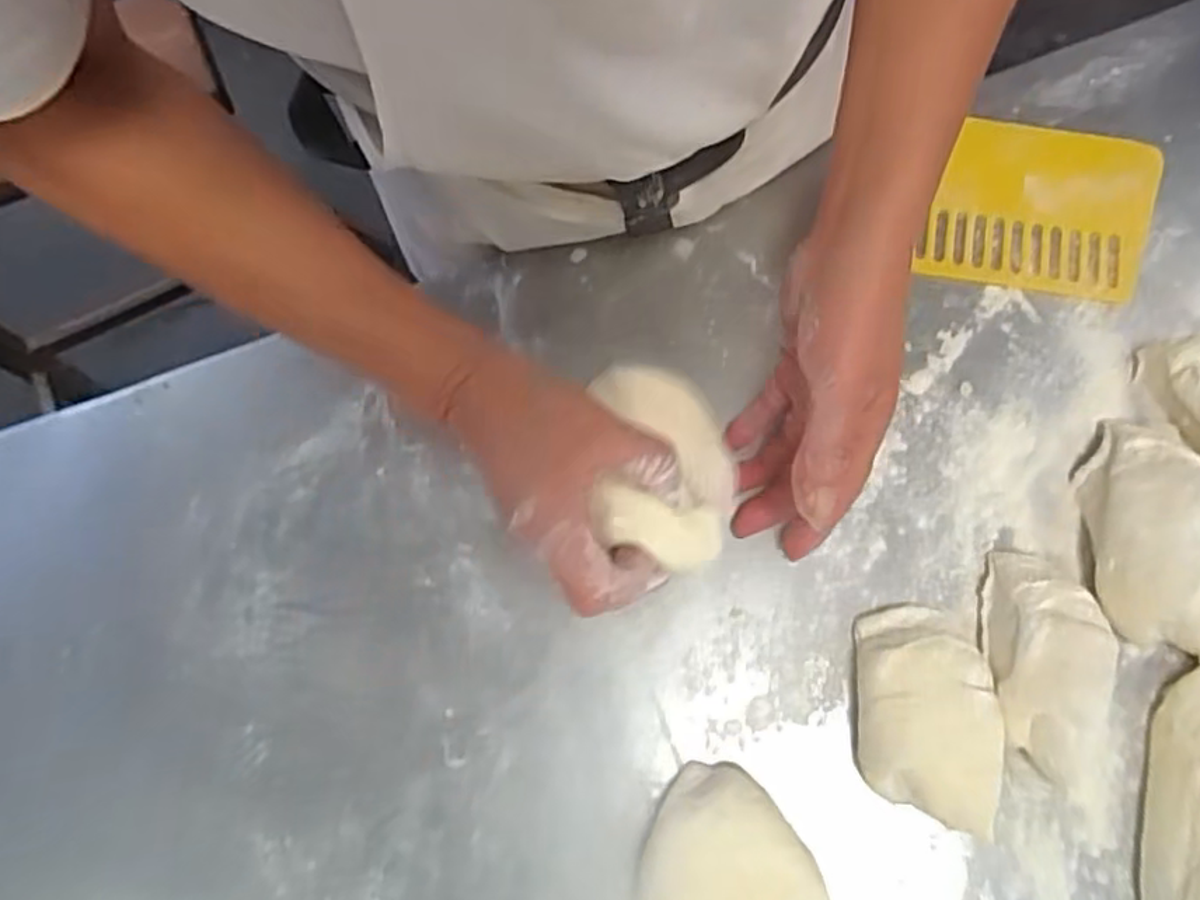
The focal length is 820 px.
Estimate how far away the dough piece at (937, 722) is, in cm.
42.0
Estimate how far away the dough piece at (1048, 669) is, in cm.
42.8
